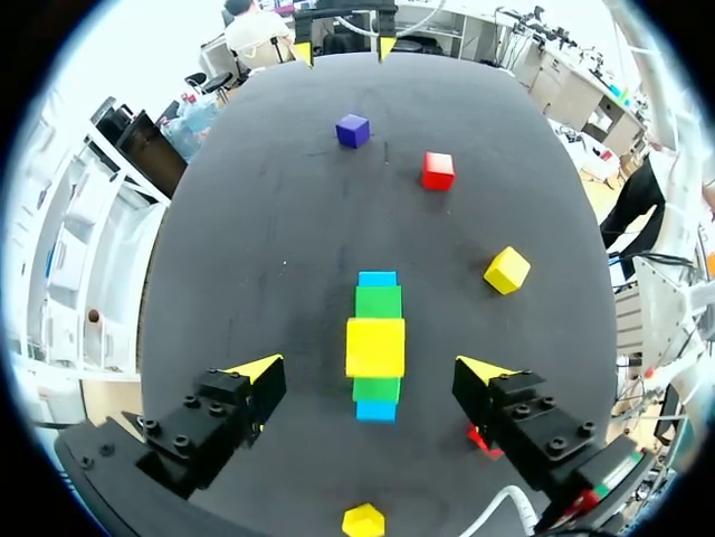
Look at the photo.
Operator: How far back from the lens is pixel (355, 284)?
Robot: I'd estimate 22 cm.
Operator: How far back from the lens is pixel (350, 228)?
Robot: I'd estimate 24 cm.
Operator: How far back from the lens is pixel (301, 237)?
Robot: I'd estimate 24 cm.
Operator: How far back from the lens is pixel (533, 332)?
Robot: I'd estimate 20 cm.
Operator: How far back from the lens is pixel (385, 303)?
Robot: I'd estimate 15 cm.
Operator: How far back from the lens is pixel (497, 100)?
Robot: I'd estimate 31 cm.
